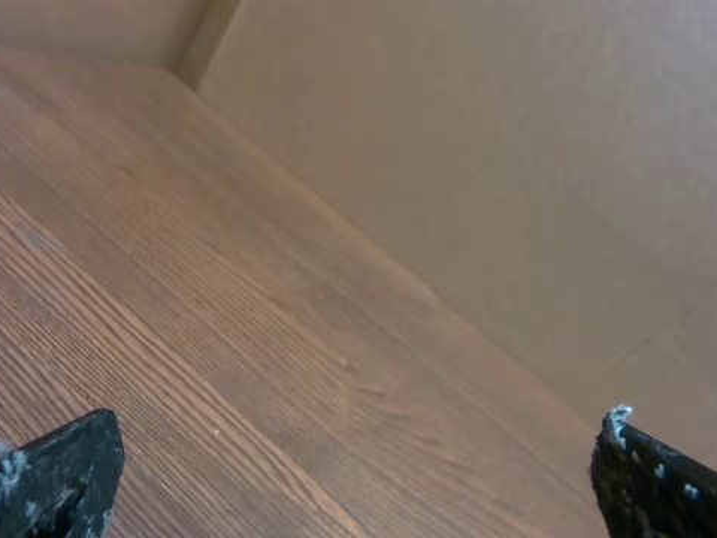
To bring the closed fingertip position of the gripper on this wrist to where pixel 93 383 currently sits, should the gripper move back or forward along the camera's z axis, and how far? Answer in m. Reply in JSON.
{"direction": "forward", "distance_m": 0.175}

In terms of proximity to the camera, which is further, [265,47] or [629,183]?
[265,47]

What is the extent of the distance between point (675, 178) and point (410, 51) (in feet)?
1.096

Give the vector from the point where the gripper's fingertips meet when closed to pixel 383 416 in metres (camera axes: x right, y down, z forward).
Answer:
(0.020, 0.084, 0.294)

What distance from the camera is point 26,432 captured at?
0.231 m

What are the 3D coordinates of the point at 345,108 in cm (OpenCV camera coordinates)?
(-1.6, -20.9, 63.0)

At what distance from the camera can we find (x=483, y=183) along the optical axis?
0.593 meters

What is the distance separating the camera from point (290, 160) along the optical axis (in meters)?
0.677

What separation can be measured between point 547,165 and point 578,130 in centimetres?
4.9

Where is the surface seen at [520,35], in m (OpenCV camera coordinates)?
(0.182, -0.262, 0.538)

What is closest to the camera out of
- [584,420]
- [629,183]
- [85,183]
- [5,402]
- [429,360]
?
[5,402]

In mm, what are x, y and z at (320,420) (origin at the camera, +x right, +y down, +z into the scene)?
(-27, 108, 346)

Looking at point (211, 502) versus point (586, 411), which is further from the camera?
point (586, 411)

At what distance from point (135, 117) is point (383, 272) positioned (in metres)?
0.332

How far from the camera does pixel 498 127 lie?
571mm

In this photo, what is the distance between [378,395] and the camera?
0.407 m

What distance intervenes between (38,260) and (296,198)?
343 millimetres

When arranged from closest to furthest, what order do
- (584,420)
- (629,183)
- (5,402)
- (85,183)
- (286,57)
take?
(5,402) → (85,183) → (629,183) → (584,420) → (286,57)

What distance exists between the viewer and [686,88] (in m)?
0.497

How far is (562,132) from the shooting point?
548 millimetres

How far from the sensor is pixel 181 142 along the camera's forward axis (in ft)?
1.818

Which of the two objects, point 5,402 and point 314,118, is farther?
point 314,118

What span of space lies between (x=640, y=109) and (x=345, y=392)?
1.422 feet

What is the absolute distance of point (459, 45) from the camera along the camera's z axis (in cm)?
56.4

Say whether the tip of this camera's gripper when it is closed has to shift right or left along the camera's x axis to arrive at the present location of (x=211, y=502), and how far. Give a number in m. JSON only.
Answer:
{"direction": "left", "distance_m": 0.078}

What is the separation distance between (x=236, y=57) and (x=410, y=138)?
0.888 feet

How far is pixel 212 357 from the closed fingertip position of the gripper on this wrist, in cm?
26.2
